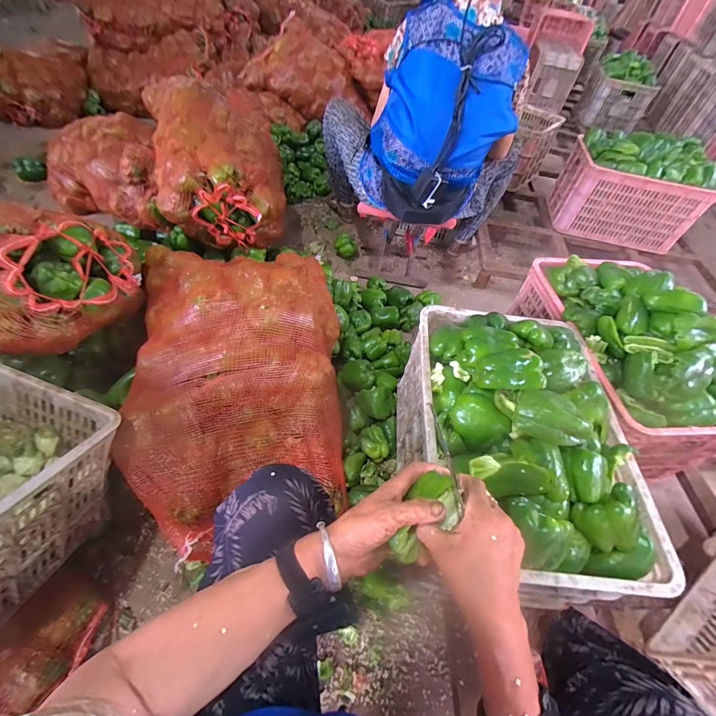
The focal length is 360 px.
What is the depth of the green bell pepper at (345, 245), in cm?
145.6
